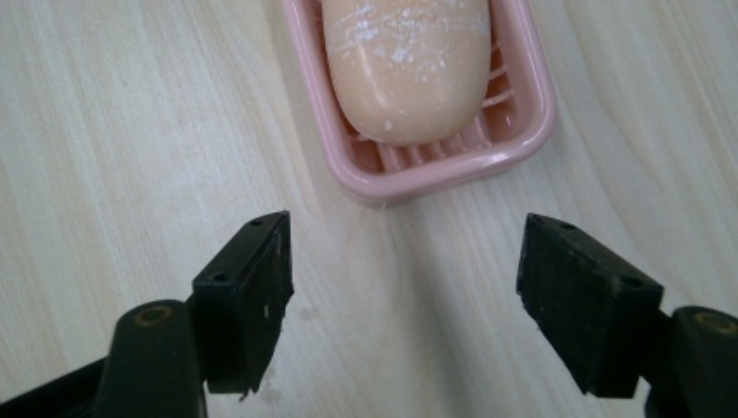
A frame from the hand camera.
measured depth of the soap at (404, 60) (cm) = 12
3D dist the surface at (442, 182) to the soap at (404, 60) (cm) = 4
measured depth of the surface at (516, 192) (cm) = 16
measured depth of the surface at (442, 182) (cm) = 13
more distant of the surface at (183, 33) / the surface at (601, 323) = surface at (183, 33)
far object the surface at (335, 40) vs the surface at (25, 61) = surface at (25, 61)
